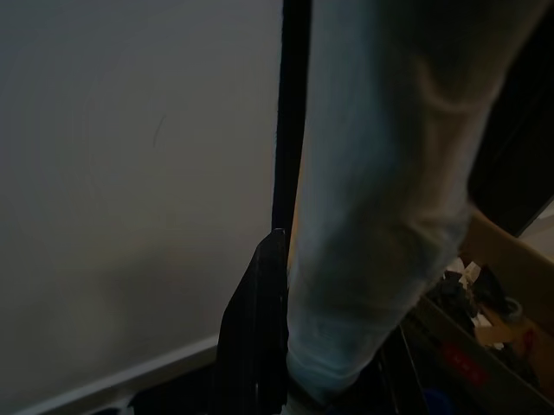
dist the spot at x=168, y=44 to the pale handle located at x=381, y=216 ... 31 centimetres.
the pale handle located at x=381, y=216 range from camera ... 7 centimetres.
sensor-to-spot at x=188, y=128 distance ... 38 centimetres.
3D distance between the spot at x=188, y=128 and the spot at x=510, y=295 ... 100 centimetres.
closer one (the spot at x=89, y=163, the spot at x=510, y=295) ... The spot at x=89, y=163.
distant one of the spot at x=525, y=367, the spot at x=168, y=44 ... The spot at x=525, y=367.
